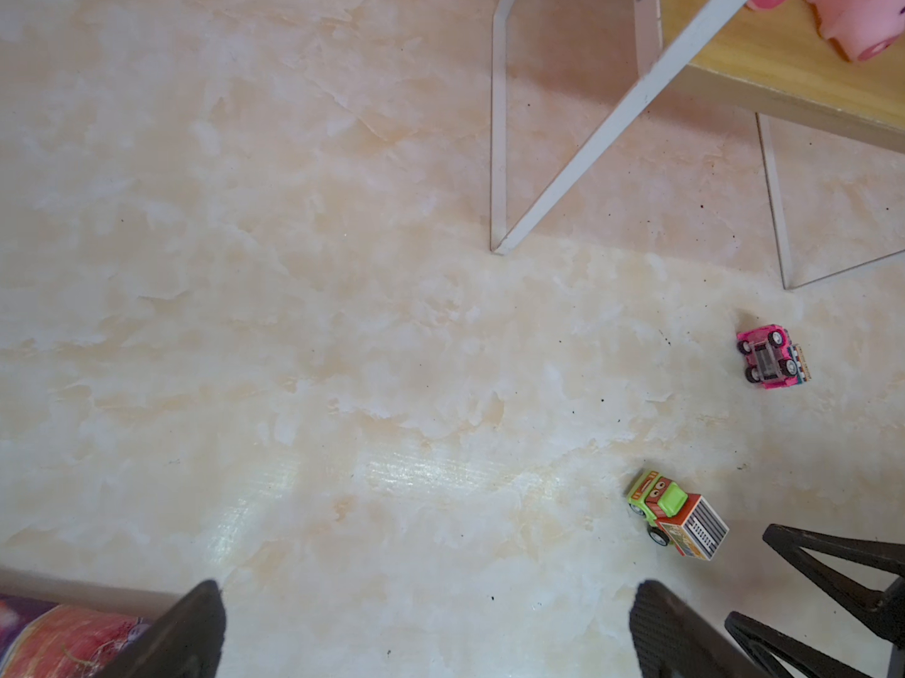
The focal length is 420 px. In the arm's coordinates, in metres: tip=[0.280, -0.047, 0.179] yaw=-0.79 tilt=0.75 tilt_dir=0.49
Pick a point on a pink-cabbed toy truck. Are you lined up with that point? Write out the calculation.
Pink-cabbed toy truck: pixel (777, 365)
Where the gripper would land if lowered vertically: (360, 518)
Error right in the picture ≈ 0.318 m
Error up in the picture ≈ 0.098 m
Picture right, in the arm's axes = (cos(yaw), sin(yaw)) = (cos(-0.79), sin(-0.79)) = (0.704, -0.710)
Picture up, in the arm's axes = (-sin(yaw), cos(yaw)) = (0.710, 0.704)
Move = error right × picture right + error up × picture up = 0.318 × (0.704, -0.710) + 0.098 × (0.710, 0.704) = (0.293, -0.157) m
Target = tip + move = (0.280, -0.047) + (0.293, -0.157) = (0.573, -0.204) m
Distance to move = √(0.293² + (-0.157)²) = 0.332 m
Lined up (within 0.02 m)? 0.332 ≥ 0.02, so no
